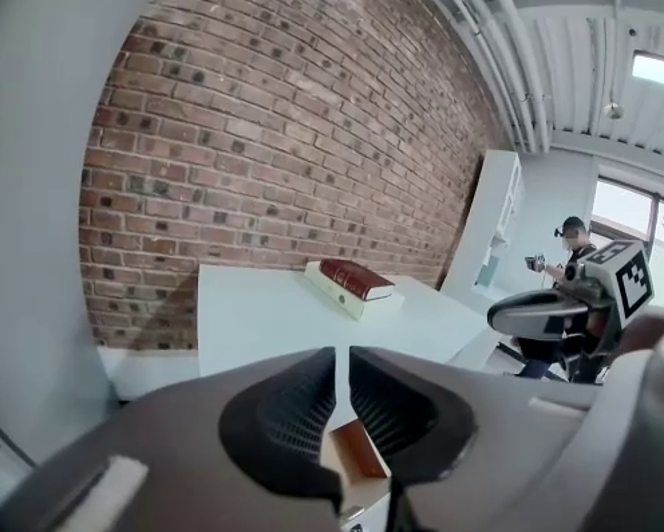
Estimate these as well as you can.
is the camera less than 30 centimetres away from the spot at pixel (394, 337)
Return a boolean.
False

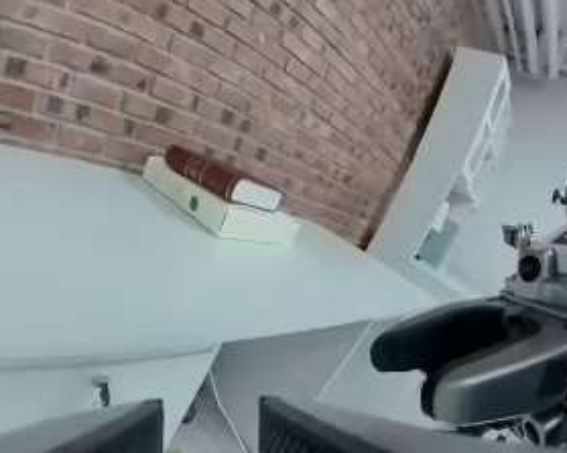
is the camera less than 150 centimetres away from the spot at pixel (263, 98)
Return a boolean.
True

